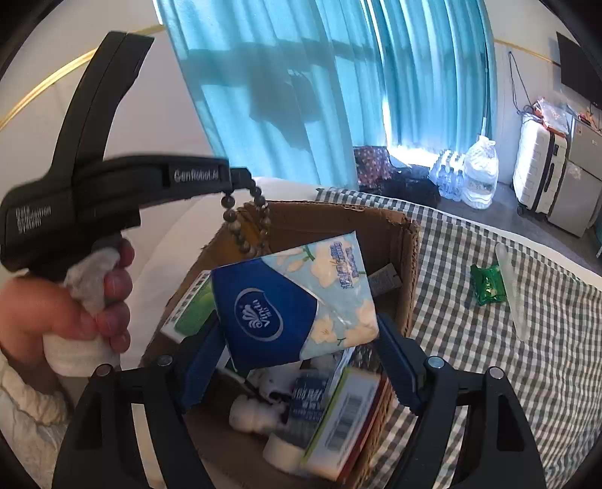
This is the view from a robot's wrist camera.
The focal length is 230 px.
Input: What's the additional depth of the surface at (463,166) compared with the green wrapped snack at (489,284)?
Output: 86.6 cm
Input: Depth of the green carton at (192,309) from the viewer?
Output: 19.1 cm
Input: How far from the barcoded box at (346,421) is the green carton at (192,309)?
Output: 15.9 cm
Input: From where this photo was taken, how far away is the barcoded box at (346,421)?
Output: 10.1 cm
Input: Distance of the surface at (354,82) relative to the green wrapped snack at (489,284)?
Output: 146.2 cm
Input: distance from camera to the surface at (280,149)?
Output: 84.3 cm
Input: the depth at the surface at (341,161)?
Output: 119.2 cm
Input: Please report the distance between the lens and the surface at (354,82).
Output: 116.4 cm
